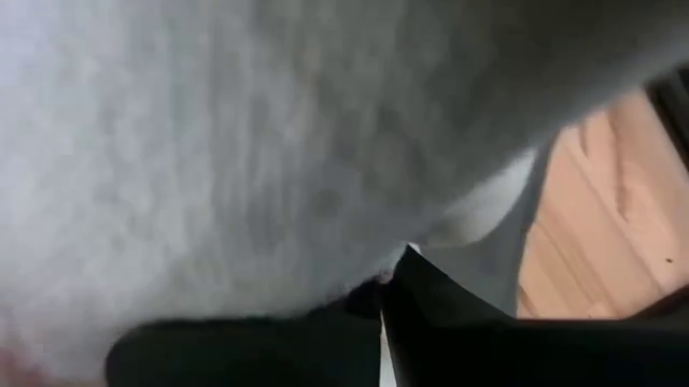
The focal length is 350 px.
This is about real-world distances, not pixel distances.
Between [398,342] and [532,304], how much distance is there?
23.6cm

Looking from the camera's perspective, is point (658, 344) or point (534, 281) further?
point (534, 281)

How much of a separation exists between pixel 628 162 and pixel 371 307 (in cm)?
26.8

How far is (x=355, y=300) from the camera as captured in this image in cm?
6.4

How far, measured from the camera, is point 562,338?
33 millimetres

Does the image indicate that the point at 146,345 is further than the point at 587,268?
No

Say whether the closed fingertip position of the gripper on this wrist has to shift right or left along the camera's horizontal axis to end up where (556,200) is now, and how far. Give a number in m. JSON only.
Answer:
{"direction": "right", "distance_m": 0.142}

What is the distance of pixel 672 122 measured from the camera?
0.230m

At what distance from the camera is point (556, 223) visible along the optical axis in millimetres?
252

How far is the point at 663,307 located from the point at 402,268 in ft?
0.981

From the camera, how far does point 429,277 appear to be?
0.073 m

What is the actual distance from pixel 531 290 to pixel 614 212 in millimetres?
82

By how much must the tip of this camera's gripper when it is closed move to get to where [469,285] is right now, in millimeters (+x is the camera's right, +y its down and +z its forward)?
(85, 51, 154)

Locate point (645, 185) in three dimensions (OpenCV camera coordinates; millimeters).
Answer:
(215, -6, 245)

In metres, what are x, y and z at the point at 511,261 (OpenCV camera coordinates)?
(0.126, 0.051, 0.259)

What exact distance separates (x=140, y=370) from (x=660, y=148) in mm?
319

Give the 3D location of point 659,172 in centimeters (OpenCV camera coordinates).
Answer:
(22.3, -1.5, 24.2)

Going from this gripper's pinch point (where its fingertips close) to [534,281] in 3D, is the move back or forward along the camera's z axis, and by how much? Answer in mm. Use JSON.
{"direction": "forward", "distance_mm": 154}

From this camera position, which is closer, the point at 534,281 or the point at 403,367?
the point at 403,367

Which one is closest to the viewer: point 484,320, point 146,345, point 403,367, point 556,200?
point 146,345

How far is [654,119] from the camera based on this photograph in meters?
0.234

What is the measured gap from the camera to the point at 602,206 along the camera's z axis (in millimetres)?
249

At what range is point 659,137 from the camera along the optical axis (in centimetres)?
23.6

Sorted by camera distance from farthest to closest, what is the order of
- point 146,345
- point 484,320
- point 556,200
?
point 556,200 → point 484,320 → point 146,345

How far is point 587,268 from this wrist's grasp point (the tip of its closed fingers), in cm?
23.3

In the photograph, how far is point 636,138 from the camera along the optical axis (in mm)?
237

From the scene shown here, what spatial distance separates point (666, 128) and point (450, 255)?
170 mm
